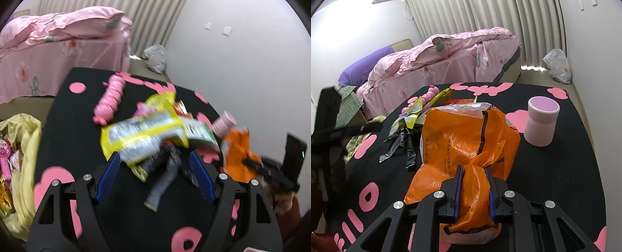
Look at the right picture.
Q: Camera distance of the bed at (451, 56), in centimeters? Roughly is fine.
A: 53 centimeters.
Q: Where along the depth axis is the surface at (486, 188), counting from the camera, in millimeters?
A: 87 millimeters.
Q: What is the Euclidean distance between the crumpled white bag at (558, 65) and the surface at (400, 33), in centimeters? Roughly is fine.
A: 285 centimeters.
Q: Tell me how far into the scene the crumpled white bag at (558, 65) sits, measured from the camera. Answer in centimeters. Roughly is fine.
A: 120 centimeters.
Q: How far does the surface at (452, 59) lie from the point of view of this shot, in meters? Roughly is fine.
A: 0.52 meters.
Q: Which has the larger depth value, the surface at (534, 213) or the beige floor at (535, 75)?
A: The beige floor at (535, 75).
